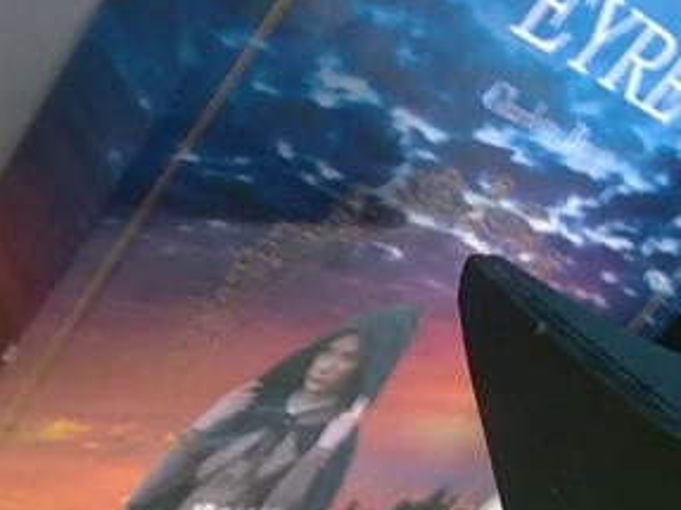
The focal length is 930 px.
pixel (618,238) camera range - 195 mm.
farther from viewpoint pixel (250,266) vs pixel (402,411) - Pixel (402,411).
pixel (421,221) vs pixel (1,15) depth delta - 36 mm.
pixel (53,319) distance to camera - 133 mm.
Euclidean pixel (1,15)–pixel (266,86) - 39 mm.
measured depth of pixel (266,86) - 123 mm.
